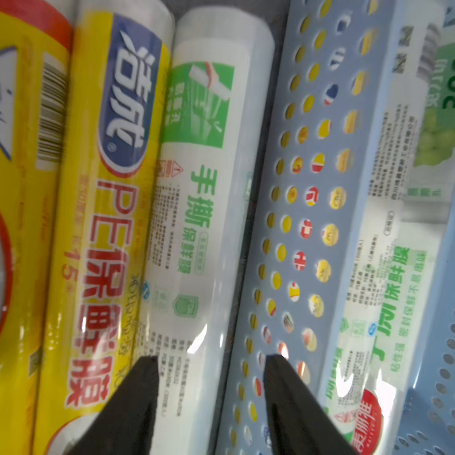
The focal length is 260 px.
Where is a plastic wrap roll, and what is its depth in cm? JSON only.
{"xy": [222, 40], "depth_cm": 10.3}
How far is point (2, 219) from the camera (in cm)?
9.1
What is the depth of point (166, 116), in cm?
11.3
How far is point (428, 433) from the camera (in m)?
0.244
